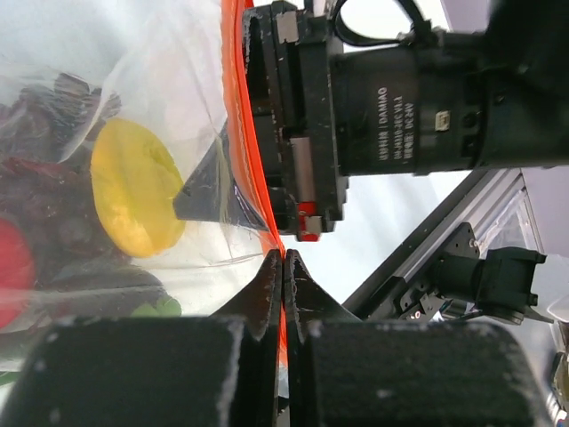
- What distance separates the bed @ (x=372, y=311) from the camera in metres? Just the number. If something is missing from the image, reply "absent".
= absent
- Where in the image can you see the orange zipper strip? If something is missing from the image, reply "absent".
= (x=234, y=107)
